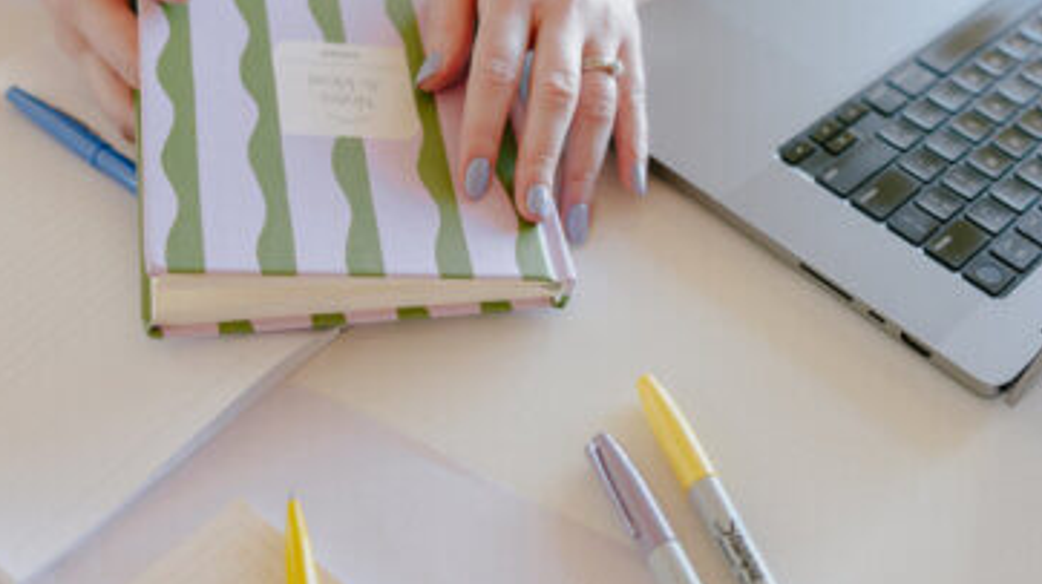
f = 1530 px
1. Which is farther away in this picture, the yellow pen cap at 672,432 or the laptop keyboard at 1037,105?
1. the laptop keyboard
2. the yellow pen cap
1
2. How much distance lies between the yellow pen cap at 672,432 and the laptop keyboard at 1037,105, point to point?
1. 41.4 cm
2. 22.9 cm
2
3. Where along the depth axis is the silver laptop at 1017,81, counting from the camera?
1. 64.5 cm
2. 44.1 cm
1
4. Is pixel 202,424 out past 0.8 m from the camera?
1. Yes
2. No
2
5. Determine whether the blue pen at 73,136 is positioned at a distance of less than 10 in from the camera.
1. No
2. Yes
1
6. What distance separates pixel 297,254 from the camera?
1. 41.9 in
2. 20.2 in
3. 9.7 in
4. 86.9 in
2
